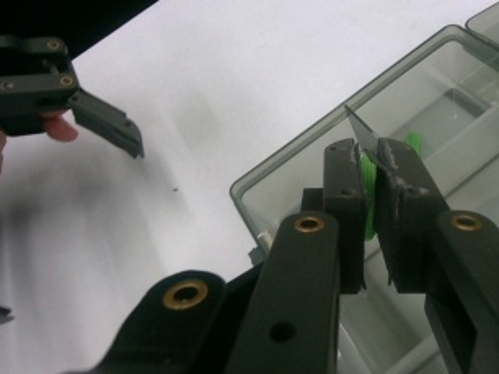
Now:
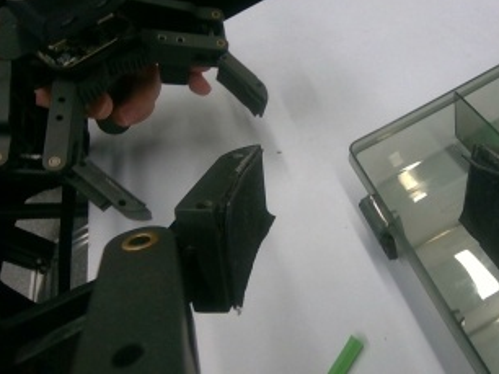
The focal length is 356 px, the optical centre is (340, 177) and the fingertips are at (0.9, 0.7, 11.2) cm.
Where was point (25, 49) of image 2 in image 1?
out of view
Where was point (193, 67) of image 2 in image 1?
[43, 113]
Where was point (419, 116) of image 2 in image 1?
[309, 139]
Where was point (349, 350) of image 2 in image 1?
out of view
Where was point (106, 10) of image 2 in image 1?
out of view
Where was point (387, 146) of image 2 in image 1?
[280, 175]
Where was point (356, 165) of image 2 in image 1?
[240, 209]
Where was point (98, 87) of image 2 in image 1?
out of view
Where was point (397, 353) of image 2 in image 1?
out of view
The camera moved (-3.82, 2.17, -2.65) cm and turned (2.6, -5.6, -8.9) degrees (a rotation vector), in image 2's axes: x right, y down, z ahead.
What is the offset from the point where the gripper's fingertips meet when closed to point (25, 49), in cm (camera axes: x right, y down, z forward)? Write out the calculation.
Same point in image 1: out of view, so can't triangulate
Estimated depth ≈ 17.5 cm
Right of the camera = (x − centre x) × depth / focal length = (25 − 340) × 17.5 / 356 = -15.5 cm
Down from the camera = (y − centre y) × depth / focal length = (49 − 177) × 17.5 / 356 = -6.3 cm
Offset = (right, down, depth) − fingertips = (-15.5, -6.3, 17.5) − (0.9, 0.7, 11.2) = (-16.4, -7.0, 6.3) cm
Between the fingers? no
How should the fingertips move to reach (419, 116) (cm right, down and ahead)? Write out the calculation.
Same point in image 1: (309, 139)
Lens distortion: small
Corrected for the turn = (309, 139) rotated by (-2.6, 5.6, 8.9) degrees = (349, 154)
Shift in x = 349 − 419 = -70 px
Pixels from centre = 349 − 340 = 9 px
Depth = (focal length × move right − pixels from centre × move ahead) / shift = (356 × (-3.82) − 9 × (-2.65)) / (-70) = (-1359.92 − (-23.85)) / (-70) = -1336.07 / (-70) = 19.1 cm
Right of the camera = (x − centre x) × depth / focal length = (419 − 340) × 19.1 / 356 = 4.2 cm
Down from the camera = (y − centre y) × depth / focal length = (116 − 177) × 19.1 / 356 = -3.3 cm
Offset = (right, down, depth) − fingertips = (4.2, -3.3, 19.1) − (0.9, 0.7, 11.2) = (3.3, -4.0, 7.9) cm
Between the fingers? no
